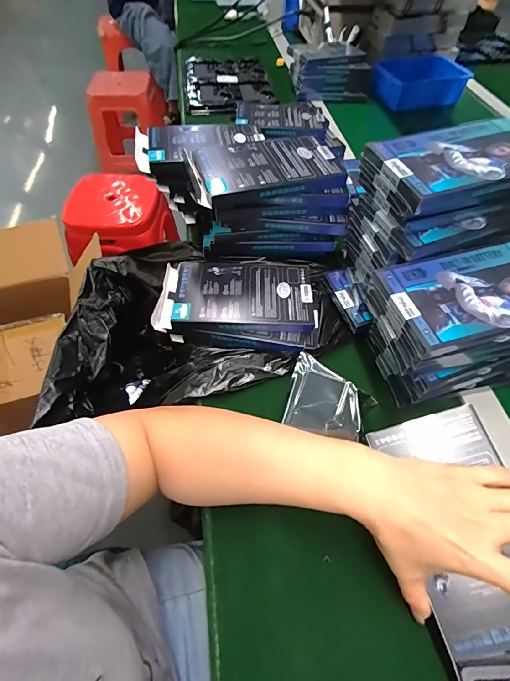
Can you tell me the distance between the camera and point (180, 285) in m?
0.434

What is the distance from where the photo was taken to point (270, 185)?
38.5 cm

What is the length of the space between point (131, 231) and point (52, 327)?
352 mm

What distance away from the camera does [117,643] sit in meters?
0.259

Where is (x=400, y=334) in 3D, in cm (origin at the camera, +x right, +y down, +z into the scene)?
(13.5, -0.7, 32.9)

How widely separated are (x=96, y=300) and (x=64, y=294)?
0.317 metres

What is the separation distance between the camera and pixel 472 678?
263mm

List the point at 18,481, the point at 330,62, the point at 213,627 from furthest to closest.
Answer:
the point at 330,62 > the point at 213,627 > the point at 18,481

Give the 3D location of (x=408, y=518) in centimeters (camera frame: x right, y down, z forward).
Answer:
(10.9, 12.4, 25.5)

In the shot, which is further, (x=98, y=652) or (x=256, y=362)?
(x=256, y=362)

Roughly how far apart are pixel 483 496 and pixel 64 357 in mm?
761

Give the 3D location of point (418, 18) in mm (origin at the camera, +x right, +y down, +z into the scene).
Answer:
(381, -748, 797)

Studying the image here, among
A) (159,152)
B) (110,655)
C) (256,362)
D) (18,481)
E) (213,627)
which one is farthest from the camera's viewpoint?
(159,152)

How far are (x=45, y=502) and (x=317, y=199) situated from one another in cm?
39.3

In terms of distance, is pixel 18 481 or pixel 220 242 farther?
pixel 220 242

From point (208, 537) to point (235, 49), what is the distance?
1.168m

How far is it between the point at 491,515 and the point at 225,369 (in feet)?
0.887

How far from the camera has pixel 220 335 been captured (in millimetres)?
418

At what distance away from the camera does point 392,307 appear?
12.94 inches

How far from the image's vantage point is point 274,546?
32.7cm

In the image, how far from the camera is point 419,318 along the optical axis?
0.310 meters

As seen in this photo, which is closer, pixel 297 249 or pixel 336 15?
pixel 297 249

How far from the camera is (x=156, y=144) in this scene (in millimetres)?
481
